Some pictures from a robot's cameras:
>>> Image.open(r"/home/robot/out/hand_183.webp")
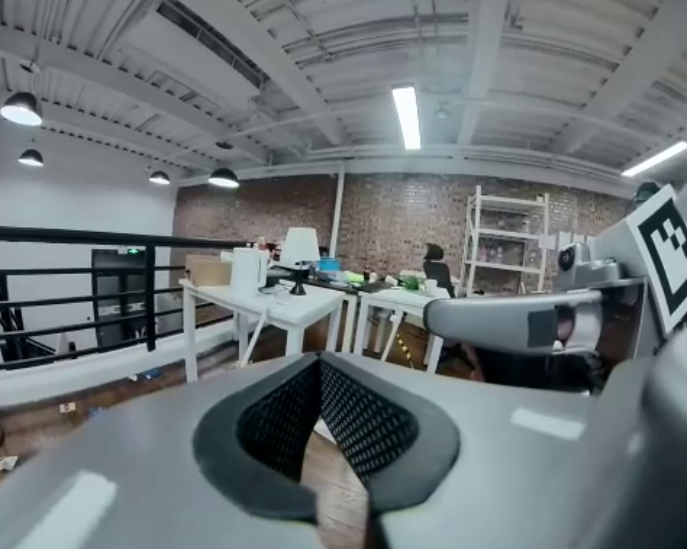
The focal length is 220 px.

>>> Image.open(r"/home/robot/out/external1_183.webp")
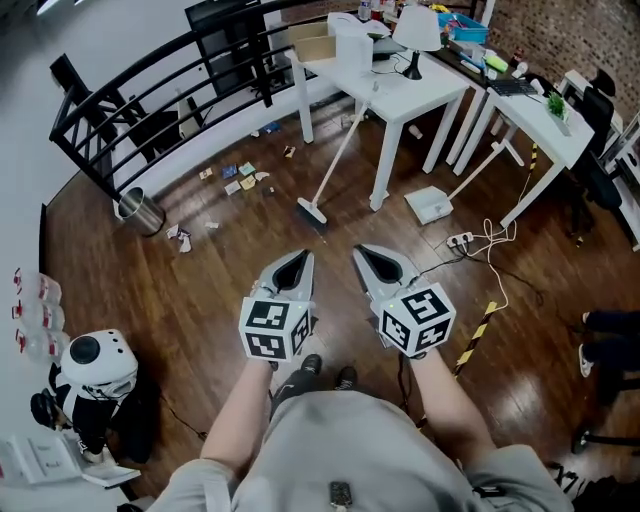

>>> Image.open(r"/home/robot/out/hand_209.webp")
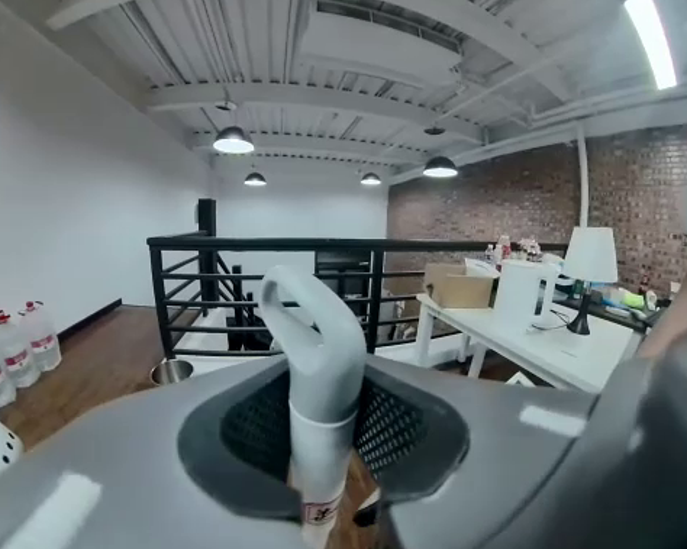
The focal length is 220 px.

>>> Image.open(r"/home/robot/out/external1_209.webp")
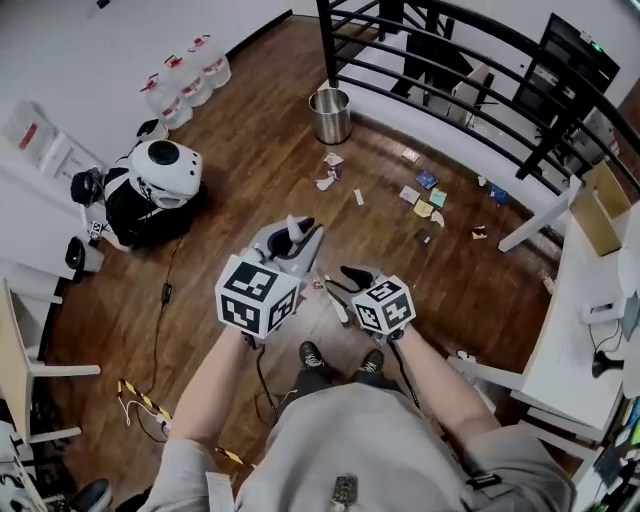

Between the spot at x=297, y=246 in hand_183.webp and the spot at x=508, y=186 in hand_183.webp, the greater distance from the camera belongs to the spot at x=508, y=186 in hand_183.webp.
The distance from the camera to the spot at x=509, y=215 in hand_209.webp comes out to 3.2 meters.
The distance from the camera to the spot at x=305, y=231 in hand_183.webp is 1.1 meters.
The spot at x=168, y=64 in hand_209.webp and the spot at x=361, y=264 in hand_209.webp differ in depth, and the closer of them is the spot at x=168, y=64 in hand_209.webp.
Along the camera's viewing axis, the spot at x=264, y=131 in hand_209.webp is 3.7 meters out.
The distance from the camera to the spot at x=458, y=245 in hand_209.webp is 1.6 meters.
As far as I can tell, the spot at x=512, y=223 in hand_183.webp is 2.9 meters from the camera.
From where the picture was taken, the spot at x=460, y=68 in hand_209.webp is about 1.7 meters away.
